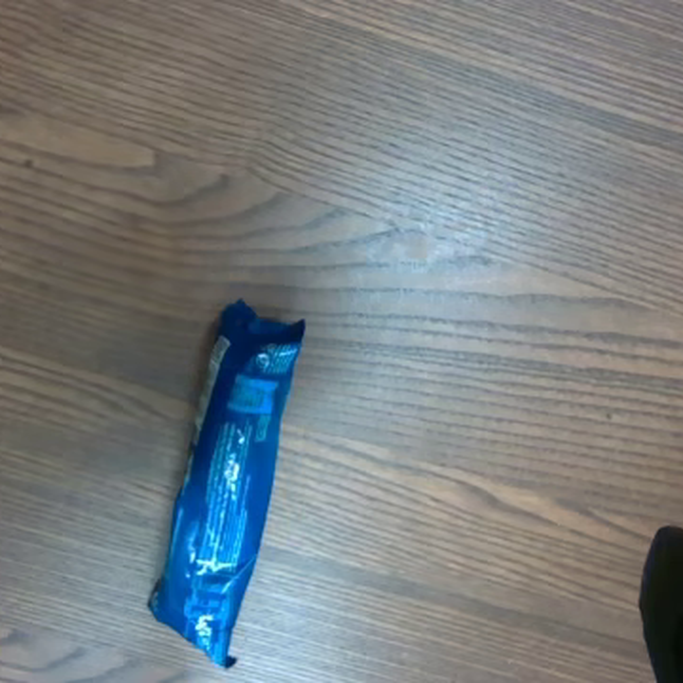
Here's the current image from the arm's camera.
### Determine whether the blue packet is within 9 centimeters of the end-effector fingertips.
no

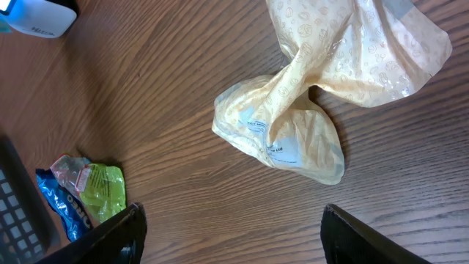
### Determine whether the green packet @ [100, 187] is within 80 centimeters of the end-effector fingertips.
yes

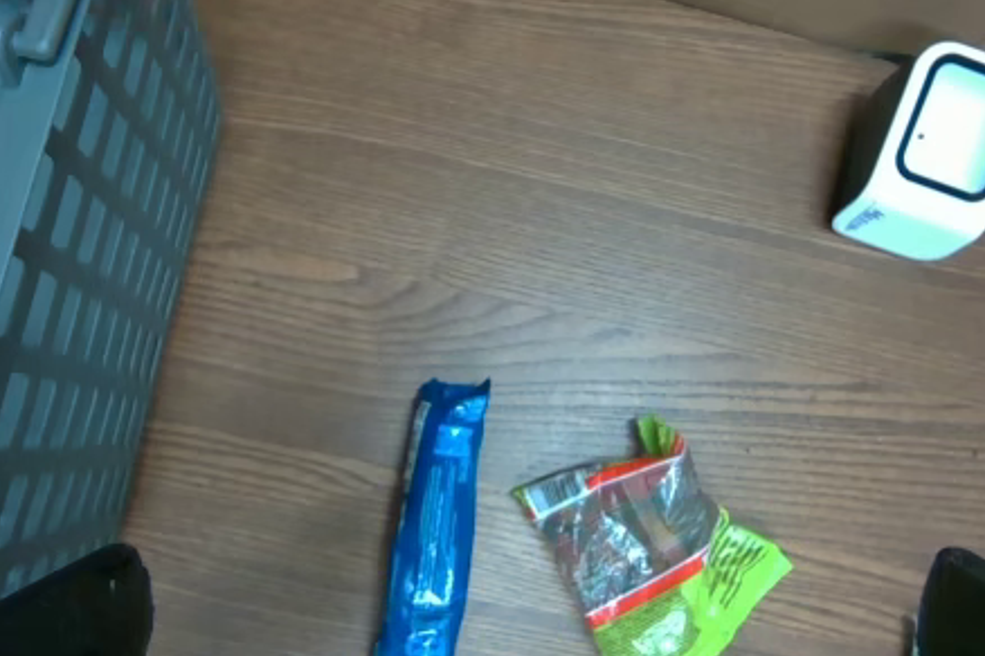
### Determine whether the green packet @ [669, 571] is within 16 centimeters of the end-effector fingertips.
no

